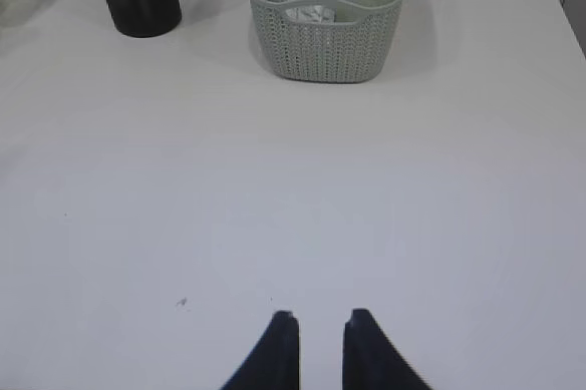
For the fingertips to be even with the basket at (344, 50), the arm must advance 0.410m.
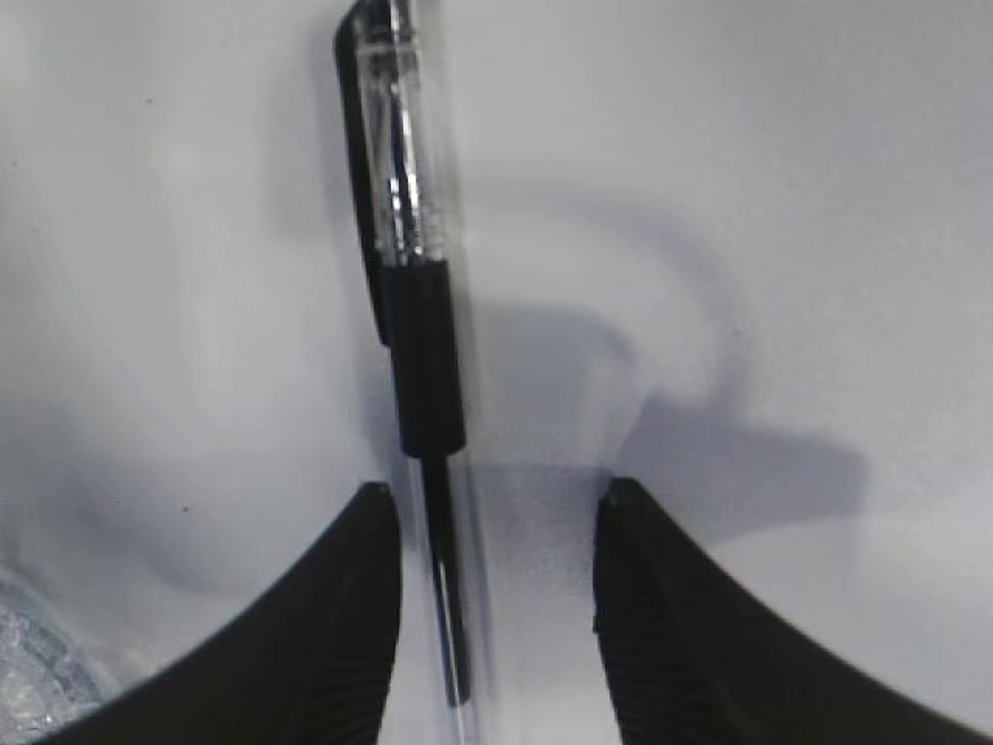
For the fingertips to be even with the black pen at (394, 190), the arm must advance 0.011m.
